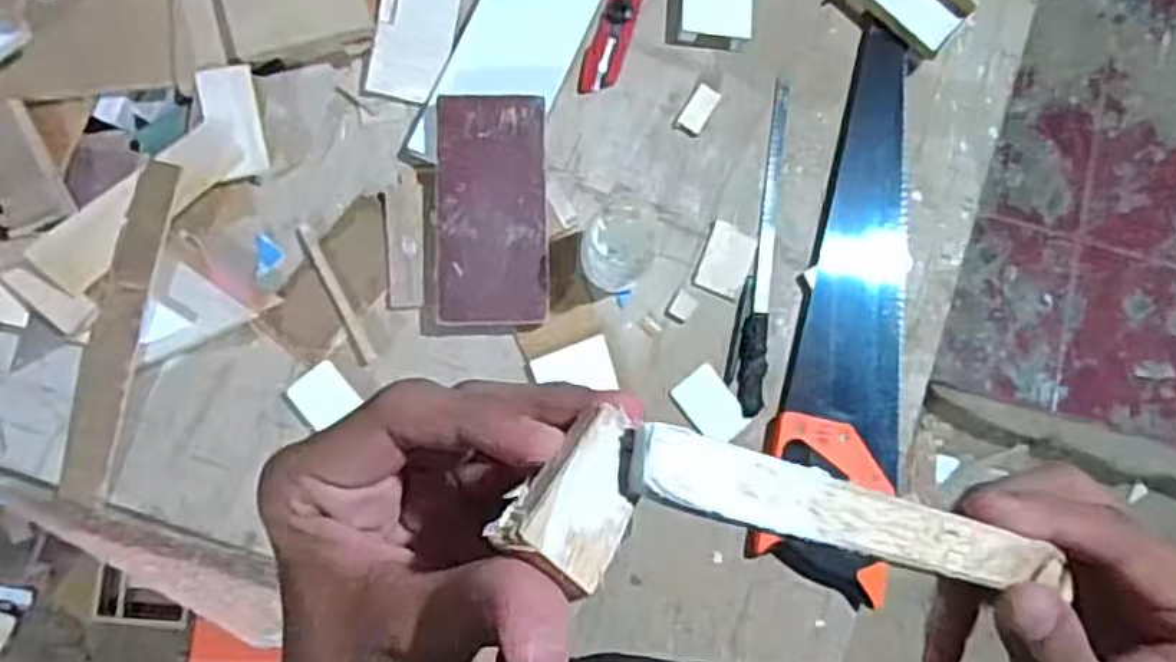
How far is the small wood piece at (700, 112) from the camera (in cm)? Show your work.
Endpoints: (712, 87), (683, 132)
Physical size ≈ 5.0 cm
Size in pixels = √((712 − 683)² + (132 − 87)²) = 54 px
Focal length ≈ 860 px
Distance from the camera = focal length × physical size ÷ size in pixels = 860 × 5.0 ÷ 54 = 79.6 cm
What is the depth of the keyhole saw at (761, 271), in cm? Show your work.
Endpoints: (776, 83), (751, 419)
Physical size ≈ 30.1 cm
Size in pixels = √((776 − 751)² + (419 − 83)²) = 337 px
Distance from the camera = focal length × physical size ÷ size in pixels = 860 × 30.1 ÷ 337 = 76.8 cm
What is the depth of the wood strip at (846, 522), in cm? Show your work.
Endpoints: (628, 455), (1067, 575)
Physical size ≈ 12.3 cm
Size in pixels = √((1067 − 628)² + (575 − 455)²) = 455 px
Distance from the camera = focal length × physical size ÷ size in pixels = 860 × 12.3 ÷ 455 = 23.2 cm
